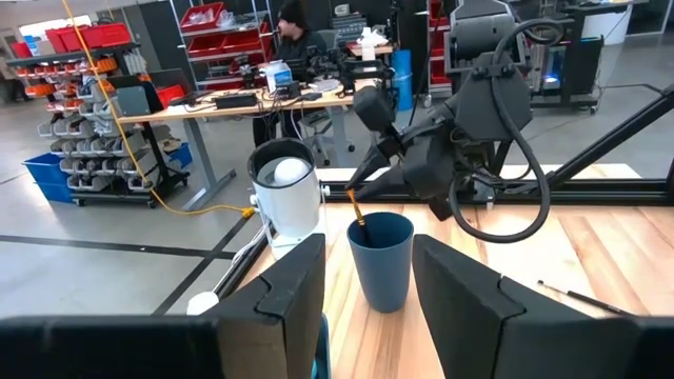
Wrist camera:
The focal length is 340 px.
three-part end effector move to the cup near (380, 258)	Right by 3.9 centimeters, down by 16.2 centimeters and forward by 26.7 centimeters
the white cylinder near (284, 200) side relative to gripper (left/right)	Left
the white cylinder near (284, 200) forward offset from fingertips along the tool axis	39.1 centimeters
